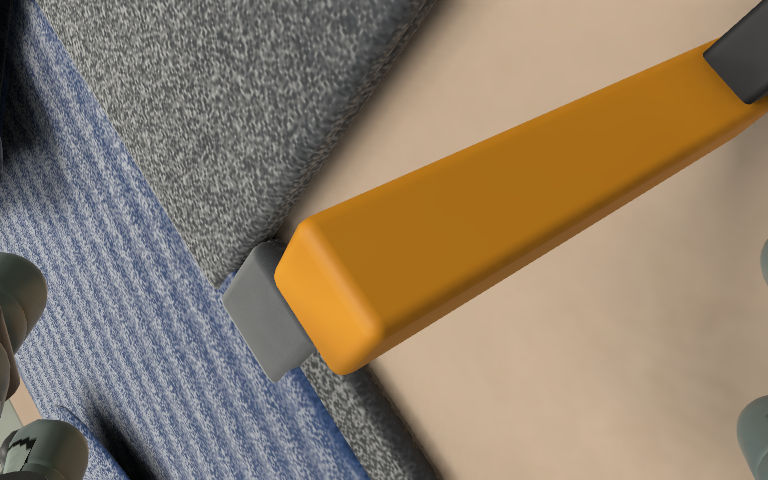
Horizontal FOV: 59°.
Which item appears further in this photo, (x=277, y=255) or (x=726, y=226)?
(x=277, y=255)

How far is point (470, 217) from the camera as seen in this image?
164 millimetres

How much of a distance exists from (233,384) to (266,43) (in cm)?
33.2

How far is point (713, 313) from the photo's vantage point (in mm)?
346

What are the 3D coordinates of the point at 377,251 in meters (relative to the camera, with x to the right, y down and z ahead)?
(-0.001, 0.003, 0.149)

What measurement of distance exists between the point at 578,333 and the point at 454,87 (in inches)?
6.48

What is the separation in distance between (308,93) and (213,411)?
38.3 centimetres

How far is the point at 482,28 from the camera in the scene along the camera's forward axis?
39.0 centimetres

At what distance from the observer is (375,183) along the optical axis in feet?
1.590

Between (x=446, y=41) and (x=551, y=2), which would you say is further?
(x=446, y=41)

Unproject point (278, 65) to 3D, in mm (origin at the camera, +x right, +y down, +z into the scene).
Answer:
(-72, -119, 467)

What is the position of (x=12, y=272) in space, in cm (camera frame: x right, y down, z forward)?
(-6.6, 0.6, 12.1)

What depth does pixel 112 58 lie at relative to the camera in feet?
2.040

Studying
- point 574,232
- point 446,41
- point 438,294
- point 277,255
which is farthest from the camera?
point 277,255

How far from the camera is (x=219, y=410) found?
685mm

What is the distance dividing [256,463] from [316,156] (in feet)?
1.107

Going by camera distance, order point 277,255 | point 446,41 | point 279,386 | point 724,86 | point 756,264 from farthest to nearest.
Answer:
point 279,386
point 277,255
point 446,41
point 756,264
point 724,86

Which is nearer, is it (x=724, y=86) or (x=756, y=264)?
(x=724, y=86)

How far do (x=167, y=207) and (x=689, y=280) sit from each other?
1.497 ft

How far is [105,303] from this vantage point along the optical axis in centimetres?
80.9

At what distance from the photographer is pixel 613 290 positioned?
380mm

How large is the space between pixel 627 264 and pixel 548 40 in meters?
0.127

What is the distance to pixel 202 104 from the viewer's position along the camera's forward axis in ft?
1.784
